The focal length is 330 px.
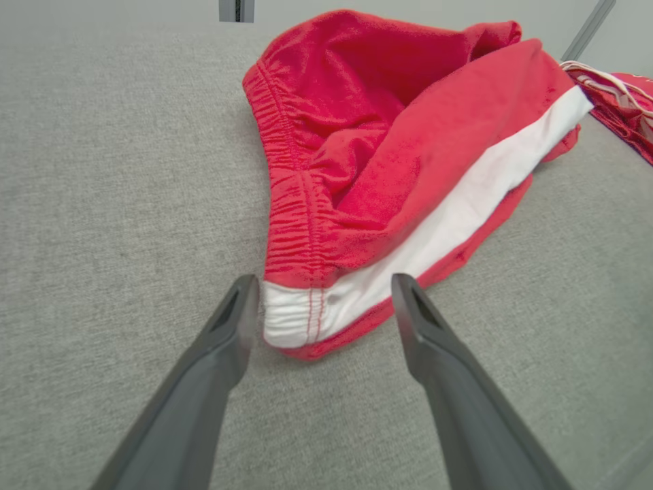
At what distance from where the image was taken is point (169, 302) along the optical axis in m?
0.139

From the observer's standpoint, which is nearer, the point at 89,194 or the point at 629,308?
the point at 89,194

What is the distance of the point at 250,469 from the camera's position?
11.3 cm

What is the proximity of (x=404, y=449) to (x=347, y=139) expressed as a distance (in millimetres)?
134

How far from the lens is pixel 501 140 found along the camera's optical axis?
184 mm

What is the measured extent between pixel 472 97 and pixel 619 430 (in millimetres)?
185

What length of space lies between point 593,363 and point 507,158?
120mm

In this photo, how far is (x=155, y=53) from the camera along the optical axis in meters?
0.270

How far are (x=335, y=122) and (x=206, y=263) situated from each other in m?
0.109

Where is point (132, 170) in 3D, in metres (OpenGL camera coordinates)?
(-0.101, 0.039, -0.177)

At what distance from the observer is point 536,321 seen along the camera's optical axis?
17.8 centimetres

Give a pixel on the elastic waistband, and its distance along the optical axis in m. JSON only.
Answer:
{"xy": [285, 197], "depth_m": 0.128}

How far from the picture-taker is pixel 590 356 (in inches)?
6.71

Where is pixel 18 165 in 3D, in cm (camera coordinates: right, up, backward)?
(-15.3, 4.0, -16.5)

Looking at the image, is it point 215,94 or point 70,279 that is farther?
point 215,94

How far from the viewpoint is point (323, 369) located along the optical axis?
0.138 metres

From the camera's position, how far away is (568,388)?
0.155 meters

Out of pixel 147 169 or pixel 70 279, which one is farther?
pixel 147 169
